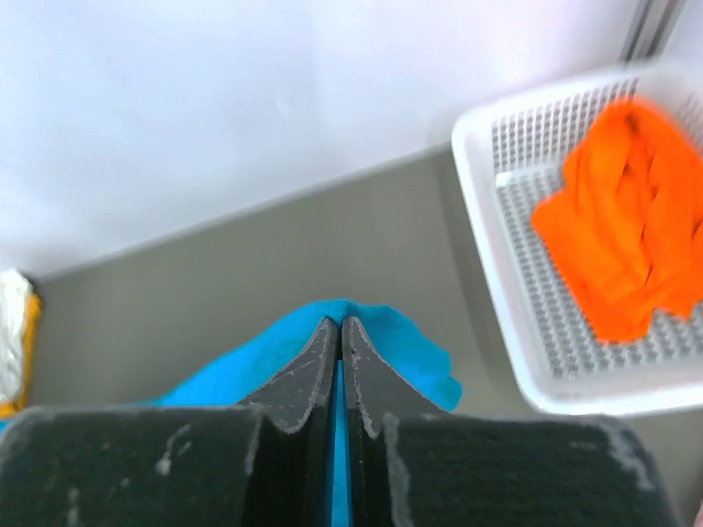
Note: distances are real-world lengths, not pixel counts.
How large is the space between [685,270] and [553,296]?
0.129 m

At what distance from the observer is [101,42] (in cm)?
40.2

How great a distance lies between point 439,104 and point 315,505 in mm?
562

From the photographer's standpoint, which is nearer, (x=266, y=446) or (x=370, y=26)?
(x=266, y=446)

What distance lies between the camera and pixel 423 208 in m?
0.595

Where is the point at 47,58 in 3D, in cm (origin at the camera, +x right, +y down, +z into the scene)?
(-29.1, -20.0, 40.7)

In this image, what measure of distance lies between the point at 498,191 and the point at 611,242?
15.4cm

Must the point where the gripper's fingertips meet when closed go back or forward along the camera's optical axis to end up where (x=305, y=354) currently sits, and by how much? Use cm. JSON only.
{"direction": "back", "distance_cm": 4.3}

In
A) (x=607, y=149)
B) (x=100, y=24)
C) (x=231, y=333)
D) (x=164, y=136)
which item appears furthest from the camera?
(x=231, y=333)

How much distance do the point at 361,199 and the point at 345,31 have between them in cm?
23.8

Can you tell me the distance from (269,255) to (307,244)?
0.059 metres

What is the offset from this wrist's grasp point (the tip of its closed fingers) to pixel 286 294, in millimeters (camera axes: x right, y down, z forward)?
(-87, 18, 453)

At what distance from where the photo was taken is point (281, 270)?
61.8 cm

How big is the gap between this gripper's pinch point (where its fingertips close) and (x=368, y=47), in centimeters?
40.4

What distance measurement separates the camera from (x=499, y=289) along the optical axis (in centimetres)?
42.0

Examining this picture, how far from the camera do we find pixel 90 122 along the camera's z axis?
481 millimetres

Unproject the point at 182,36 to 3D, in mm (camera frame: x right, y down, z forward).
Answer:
(-163, -223, 412)

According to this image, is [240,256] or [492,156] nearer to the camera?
[492,156]

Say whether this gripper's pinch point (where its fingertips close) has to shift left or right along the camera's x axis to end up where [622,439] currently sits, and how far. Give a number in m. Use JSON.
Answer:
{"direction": "right", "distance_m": 0.024}

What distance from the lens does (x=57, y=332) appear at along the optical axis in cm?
69.1

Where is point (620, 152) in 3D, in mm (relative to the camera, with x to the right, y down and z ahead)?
(298, -128, 472)

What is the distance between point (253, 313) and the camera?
23.82 inches

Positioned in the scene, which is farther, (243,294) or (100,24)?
(243,294)

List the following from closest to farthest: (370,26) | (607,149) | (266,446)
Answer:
1. (266,446)
2. (370,26)
3. (607,149)

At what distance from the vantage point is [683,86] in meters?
0.456

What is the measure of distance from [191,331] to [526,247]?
1.548 feet

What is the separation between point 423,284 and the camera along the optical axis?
1.817 ft
